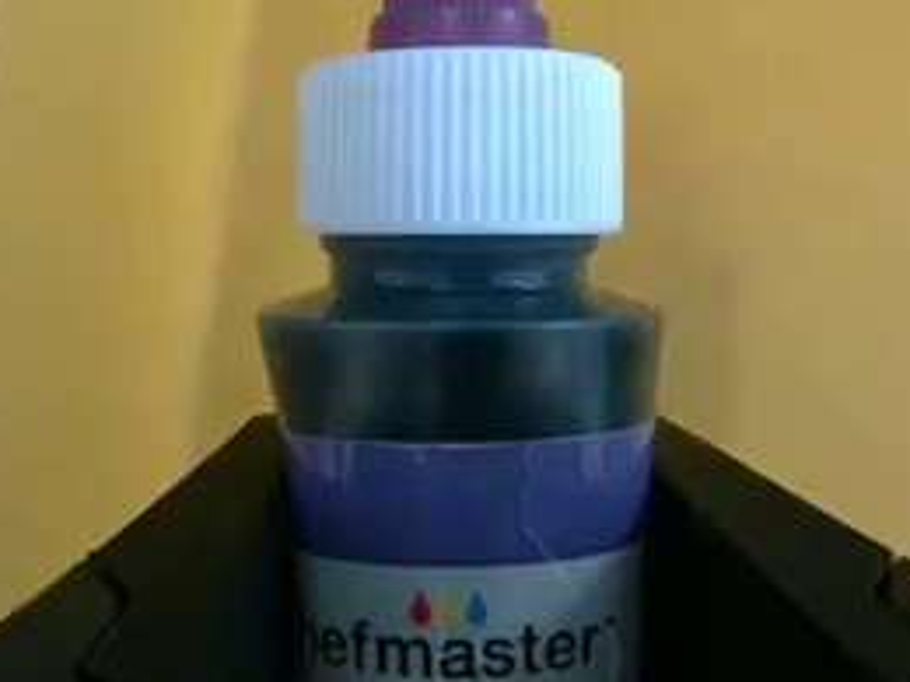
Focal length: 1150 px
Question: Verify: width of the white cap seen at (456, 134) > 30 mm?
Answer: No

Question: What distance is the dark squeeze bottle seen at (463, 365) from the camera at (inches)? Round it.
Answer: 3 in

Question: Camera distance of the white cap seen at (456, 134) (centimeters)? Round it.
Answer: 8 cm

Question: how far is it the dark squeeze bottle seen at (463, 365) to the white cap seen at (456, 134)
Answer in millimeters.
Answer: 17 mm

